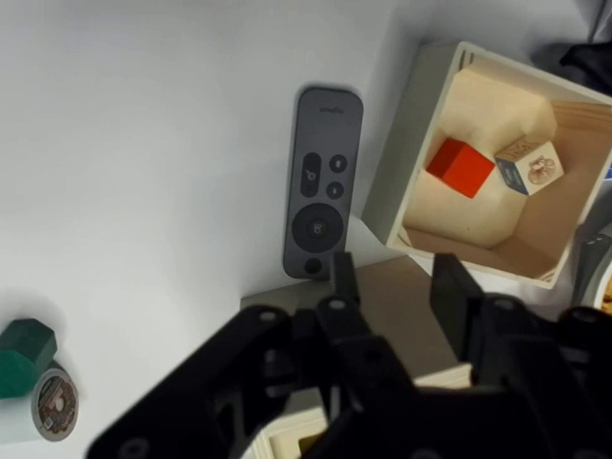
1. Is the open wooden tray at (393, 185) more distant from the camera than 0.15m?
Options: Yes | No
Yes
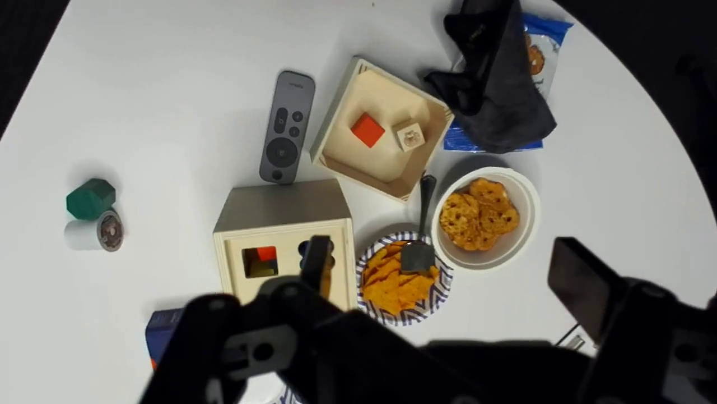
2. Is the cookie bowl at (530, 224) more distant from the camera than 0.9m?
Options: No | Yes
No
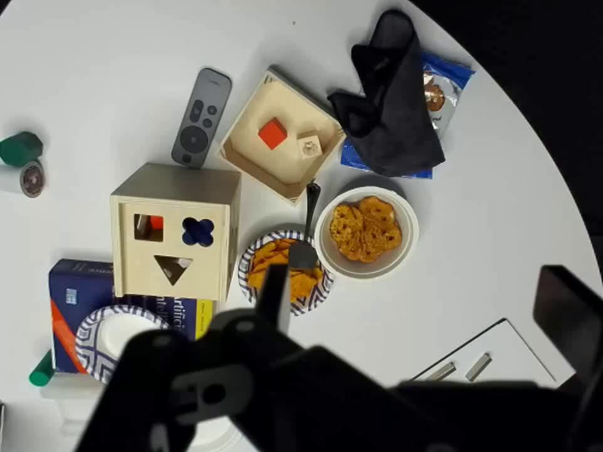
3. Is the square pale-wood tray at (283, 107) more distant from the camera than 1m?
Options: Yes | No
No
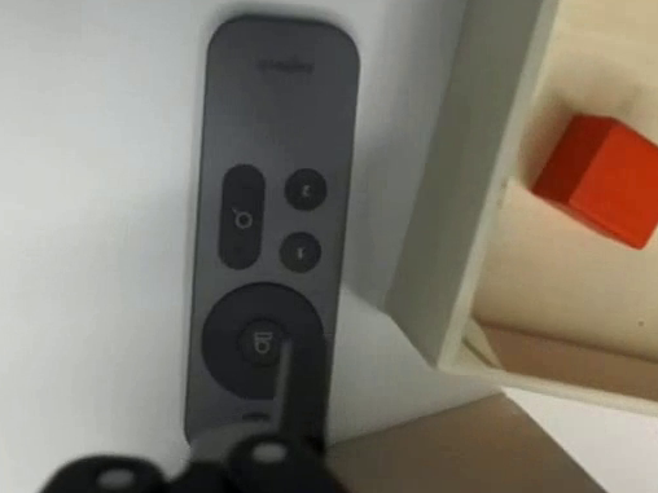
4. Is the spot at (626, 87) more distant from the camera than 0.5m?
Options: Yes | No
No
